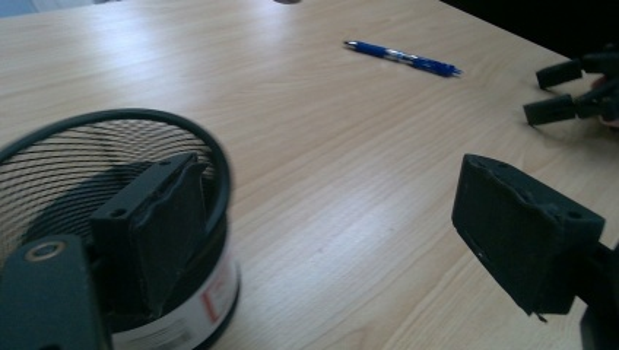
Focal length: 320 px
**How far away from the viewer does pixel (313, 139) sit?
Options: 11 inches | 24 inches**
11 inches

**How far does pixel (200, 91) lie from the point of view of this shot?
Options: 24 inches | 12 inches**
12 inches

**How far is it from pixel (574, 133) over to pixel (399, 298)?
Options: 11 inches | 42 inches | 81 inches | 22 inches**
11 inches

**Find how much deeper pixel (399, 298) is than pixel (524, 187) in this image.
Options: 5 inches | 7 inches**
5 inches

**Guess how far pixel (136, 197) is from the lens.
Options: 13 inches | 5 inches | 3 inches | 8 inches**
3 inches

**7.4 inches: is pixel (574, 133) farther than that from the camera?
Options: No | Yes**
Yes

**I'd like the distance from the camera to pixel (393, 140).
Options: 19 inches | 33 inches | 7 inches | 12 inches**
12 inches

